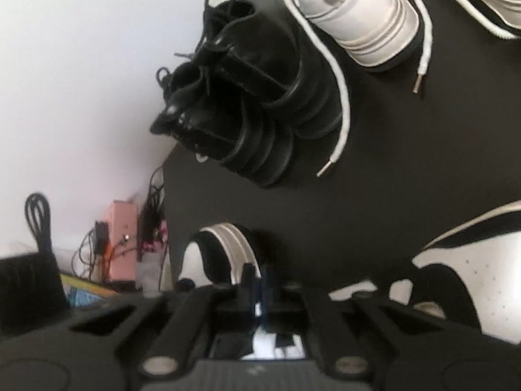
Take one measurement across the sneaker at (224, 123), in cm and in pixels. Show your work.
Physical size: about 14.9 cm
Endpoints: (163, 93), (291, 157)
Size in pixels = sqrt((291 - 163)^2 + (157 - 93)^2) = 143 px
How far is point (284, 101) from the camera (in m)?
0.280
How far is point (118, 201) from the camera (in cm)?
68.8
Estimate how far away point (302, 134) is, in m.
0.320
